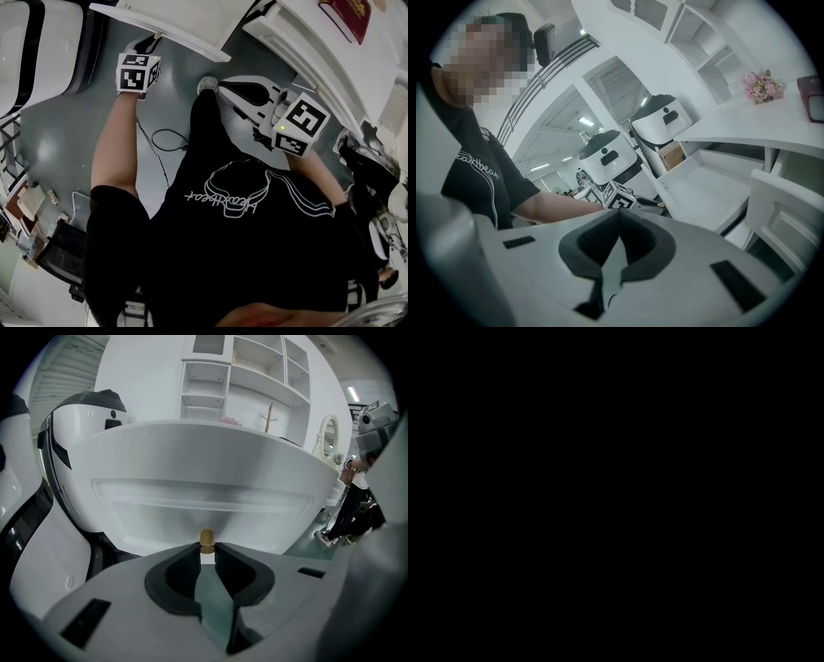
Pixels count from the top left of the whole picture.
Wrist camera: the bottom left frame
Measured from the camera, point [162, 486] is 9.8 cm away.
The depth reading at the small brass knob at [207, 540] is 11.2 cm.
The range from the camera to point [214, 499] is 10.7 cm.
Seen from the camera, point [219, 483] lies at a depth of 9.8 cm.
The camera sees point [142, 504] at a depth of 10.3 cm.
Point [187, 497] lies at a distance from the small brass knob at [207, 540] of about 5.8 cm.
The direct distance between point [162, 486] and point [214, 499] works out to 5.9 cm.
